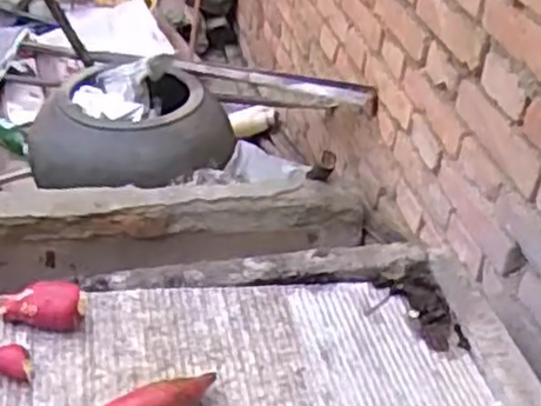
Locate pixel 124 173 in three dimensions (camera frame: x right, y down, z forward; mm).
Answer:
(-323, -65, 1777)

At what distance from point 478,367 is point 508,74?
1.305ft

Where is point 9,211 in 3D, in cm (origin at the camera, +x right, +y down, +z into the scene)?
(-43.0, 1.4, 132.1)

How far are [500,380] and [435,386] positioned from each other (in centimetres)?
6.5

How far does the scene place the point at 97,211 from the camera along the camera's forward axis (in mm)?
1386

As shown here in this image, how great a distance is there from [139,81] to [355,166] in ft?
2.007

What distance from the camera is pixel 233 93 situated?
191.3cm

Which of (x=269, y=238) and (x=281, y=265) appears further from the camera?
(x=269, y=238)

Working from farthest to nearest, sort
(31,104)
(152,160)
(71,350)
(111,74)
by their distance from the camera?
(31,104)
(111,74)
(152,160)
(71,350)

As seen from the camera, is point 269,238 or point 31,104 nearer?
point 269,238

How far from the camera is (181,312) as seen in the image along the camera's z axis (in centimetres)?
90.5

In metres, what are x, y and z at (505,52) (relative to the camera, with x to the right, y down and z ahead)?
(0.298, -0.192, 1.051)

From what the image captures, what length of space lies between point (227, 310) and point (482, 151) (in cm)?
44.2

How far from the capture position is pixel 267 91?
186.7cm

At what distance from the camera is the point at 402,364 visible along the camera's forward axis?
882mm

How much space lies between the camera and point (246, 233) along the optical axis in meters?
1.468

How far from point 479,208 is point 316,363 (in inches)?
15.82

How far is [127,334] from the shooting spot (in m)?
0.867

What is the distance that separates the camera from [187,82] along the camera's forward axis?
6.367 ft

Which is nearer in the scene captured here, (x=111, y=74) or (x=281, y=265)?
(x=281, y=265)

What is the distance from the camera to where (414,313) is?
3.088ft

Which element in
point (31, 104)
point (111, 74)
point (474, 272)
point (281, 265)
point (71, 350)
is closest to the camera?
point (71, 350)

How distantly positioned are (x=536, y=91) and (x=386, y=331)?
1.157 ft
